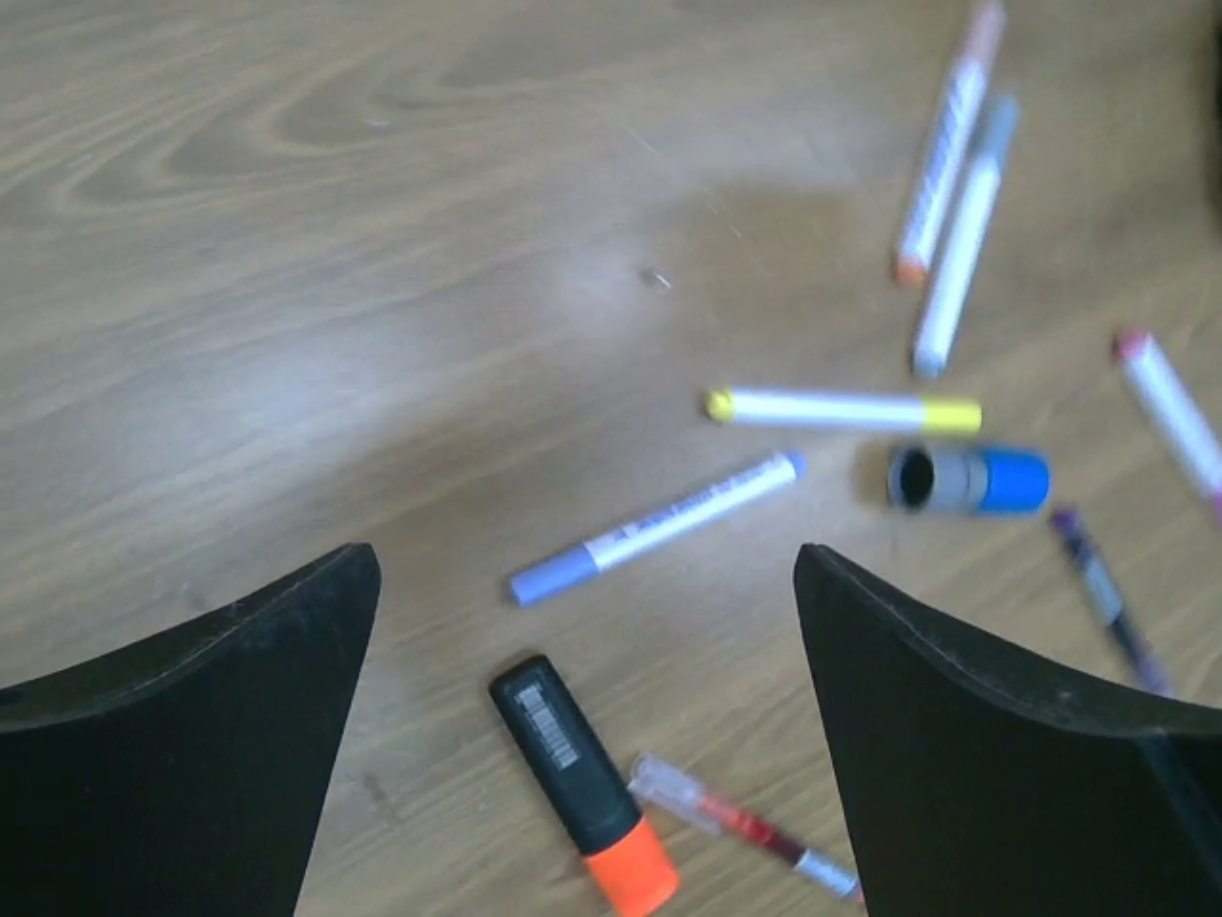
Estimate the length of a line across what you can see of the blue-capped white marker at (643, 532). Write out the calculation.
Physical span ≈ 12.4 cm
Endpoints: (514, 593), (803, 459)
Apparent span = sqrt((803 - 514)^2 + (593 - 459)^2) = 319 px
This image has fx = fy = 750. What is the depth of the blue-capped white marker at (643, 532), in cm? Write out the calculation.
Depth = focal length * physical span / apparent span = 750 * 12.4 / 319 = 29.2 cm
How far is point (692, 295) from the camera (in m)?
0.288
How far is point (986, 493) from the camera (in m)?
0.302
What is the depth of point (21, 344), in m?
0.227
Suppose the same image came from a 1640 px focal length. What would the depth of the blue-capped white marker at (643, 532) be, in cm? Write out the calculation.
Depth = focal length * physical span / apparent span = 1640 * 12.4 / 319 = 63.7 cm
